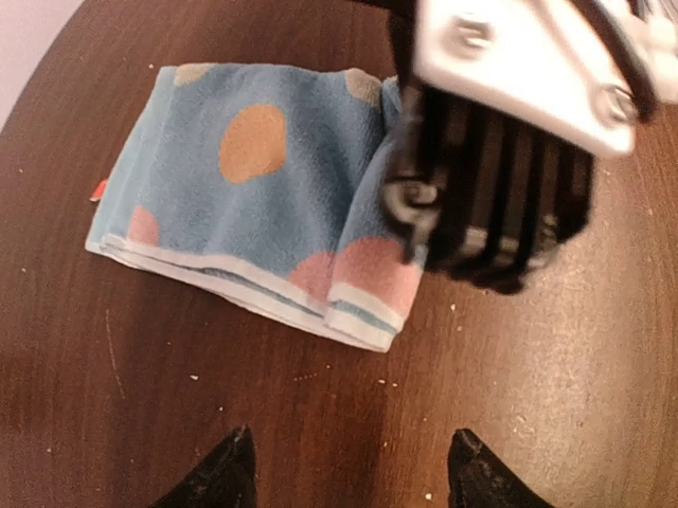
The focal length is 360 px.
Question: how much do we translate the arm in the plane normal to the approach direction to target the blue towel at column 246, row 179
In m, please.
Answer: Left: 0.051 m and up: 0.056 m

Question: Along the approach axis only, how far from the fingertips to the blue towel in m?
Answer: 0.103 m

